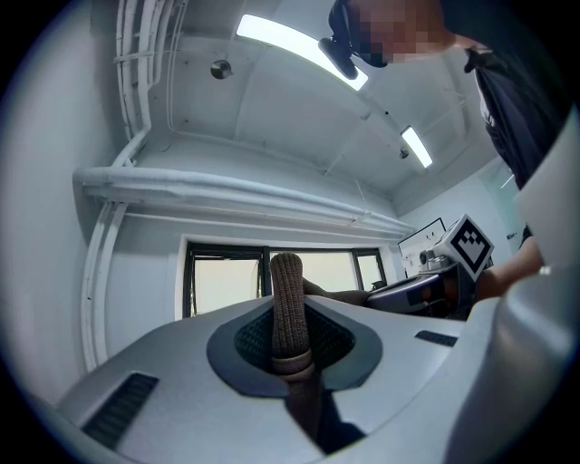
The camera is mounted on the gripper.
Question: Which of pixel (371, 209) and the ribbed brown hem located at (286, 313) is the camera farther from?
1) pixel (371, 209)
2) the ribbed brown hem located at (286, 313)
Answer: 1) pixel (371, 209)

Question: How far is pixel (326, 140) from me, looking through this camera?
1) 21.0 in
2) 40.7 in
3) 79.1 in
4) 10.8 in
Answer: 3) 79.1 in

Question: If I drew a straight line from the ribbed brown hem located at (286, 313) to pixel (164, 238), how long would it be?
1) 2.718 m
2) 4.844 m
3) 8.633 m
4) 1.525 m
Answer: 4) 1.525 m

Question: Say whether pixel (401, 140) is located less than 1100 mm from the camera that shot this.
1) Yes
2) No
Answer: 2) No

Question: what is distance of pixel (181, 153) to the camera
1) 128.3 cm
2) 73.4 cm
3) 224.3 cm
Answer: 1) 128.3 cm

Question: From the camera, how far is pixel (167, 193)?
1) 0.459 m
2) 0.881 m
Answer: 2) 0.881 m

